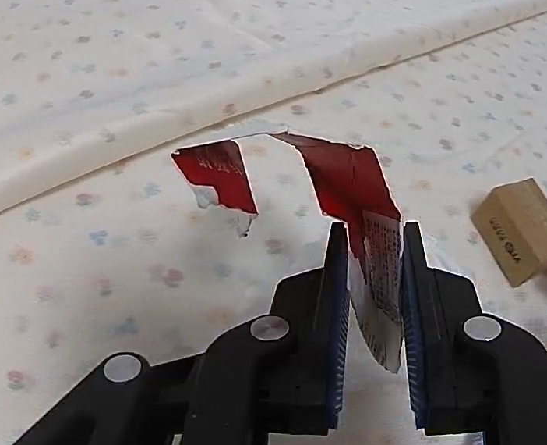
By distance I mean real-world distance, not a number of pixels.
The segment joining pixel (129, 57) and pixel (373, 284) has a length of 21 cm.
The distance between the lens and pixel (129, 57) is 26 cm.
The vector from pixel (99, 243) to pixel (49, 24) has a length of 16 cm.
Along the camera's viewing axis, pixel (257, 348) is 8 cm out.
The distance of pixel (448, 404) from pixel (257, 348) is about 3 cm.
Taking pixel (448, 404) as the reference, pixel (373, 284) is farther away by 6 cm.
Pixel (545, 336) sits 20 cm from the camera.
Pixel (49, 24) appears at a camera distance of 26 cm.
